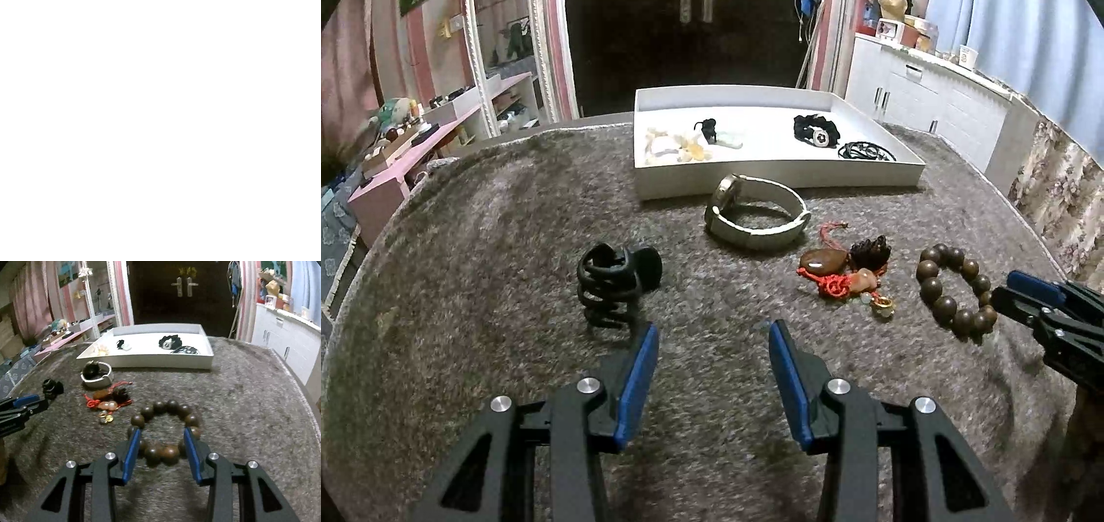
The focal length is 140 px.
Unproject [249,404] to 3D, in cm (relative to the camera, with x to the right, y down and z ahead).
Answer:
(14.6, 2.1, 18.8)

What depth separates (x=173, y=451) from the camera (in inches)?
5.29

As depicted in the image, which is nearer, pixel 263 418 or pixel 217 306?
pixel 263 418

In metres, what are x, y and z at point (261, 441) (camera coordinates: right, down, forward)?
(0.137, 0.066, 0.138)

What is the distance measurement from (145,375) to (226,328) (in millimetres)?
1729

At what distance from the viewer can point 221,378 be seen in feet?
0.792

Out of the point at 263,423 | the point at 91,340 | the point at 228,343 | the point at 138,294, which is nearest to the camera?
the point at 263,423

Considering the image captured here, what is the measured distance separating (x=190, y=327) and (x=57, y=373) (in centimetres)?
45.4

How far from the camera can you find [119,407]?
8.04 inches

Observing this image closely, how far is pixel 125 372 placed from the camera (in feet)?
0.907

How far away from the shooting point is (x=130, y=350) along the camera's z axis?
356mm

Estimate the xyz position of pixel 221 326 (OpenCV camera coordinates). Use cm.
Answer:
(80.2, -85.3, 151.0)

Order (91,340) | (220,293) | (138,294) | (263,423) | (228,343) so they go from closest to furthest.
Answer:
1. (263,423)
2. (228,343)
3. (91,340)
4. (220,293)
5. (138,294)

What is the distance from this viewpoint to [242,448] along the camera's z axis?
0.137 metres

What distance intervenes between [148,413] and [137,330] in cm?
37.7

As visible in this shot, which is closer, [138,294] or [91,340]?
[91,340]

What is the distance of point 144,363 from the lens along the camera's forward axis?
0.278m

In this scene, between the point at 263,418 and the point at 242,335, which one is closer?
the point at 263,418

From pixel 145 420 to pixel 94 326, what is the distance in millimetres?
1757

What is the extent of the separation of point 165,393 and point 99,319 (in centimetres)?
188.4

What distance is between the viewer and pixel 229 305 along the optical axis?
1.286 meters

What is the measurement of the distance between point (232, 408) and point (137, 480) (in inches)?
6.52

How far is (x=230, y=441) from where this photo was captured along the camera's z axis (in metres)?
0.147
